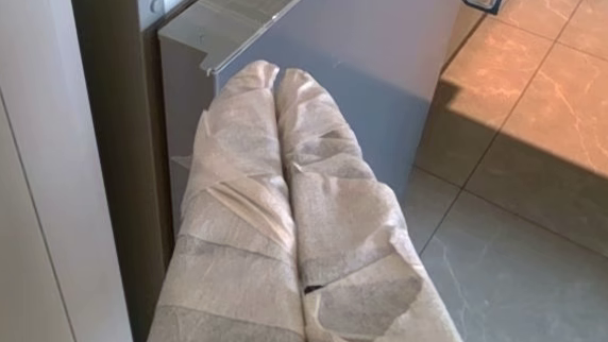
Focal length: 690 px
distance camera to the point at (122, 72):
46.0 cm
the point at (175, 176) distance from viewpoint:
54.0 cm
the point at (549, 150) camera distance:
145.2 cm
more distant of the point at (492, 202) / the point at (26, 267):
the point at (492, 202)
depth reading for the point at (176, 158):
51.7 cm
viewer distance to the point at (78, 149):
45.9 cm
